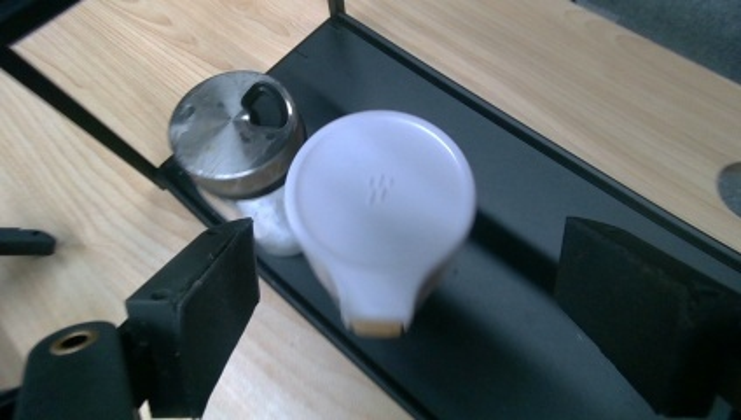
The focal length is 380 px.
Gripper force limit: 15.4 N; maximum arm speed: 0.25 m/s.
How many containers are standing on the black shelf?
There are two containers on the black shelf.

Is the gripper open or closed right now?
It is open.

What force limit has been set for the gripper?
The gripper force limit is set to 15.4 N.

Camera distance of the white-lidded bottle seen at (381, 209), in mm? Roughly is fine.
116 millimeters

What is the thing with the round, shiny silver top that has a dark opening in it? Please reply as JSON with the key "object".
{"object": "shaker or jar with a metal lid"}

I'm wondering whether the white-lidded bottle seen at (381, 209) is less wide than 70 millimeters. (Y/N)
Y

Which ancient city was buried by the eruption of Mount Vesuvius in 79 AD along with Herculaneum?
Pompeii was buried along with Herculaneum in that eruption.

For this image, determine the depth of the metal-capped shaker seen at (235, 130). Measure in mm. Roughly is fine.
155 millimeters

